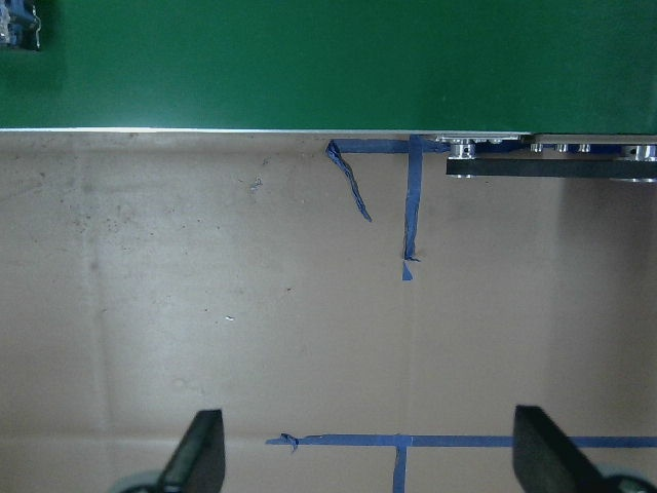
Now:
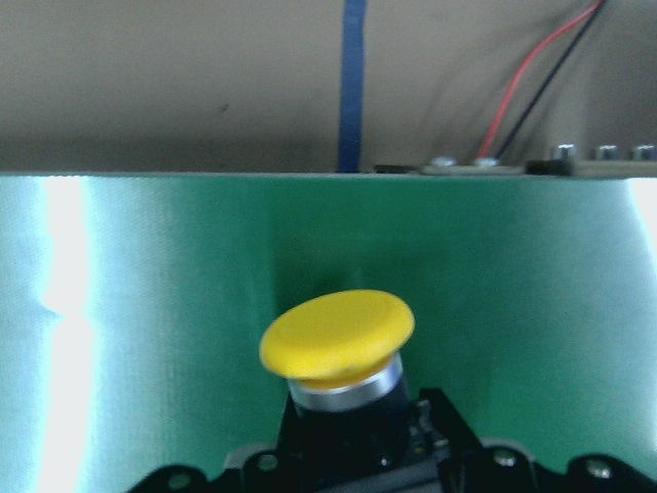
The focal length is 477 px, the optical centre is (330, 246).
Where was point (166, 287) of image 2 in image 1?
out of view
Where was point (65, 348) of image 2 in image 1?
out of view
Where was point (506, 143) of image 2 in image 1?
out of view
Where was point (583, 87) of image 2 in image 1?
out of view
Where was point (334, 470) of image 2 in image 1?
out of view
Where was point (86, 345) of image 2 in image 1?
out of view
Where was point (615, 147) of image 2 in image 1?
out of view
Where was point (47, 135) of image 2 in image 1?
out of view
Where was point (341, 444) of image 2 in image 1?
out of view
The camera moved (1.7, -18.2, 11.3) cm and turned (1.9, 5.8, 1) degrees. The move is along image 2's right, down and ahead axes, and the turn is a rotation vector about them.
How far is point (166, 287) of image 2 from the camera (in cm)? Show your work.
Same point in image 1: out of view, so can't triangulate
Estimated depth ≈ 15.1 cm
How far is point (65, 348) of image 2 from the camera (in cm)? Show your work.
Same point in image 1: out of view, so can't triangulate
Estimated depth ≈ 15.1 cm
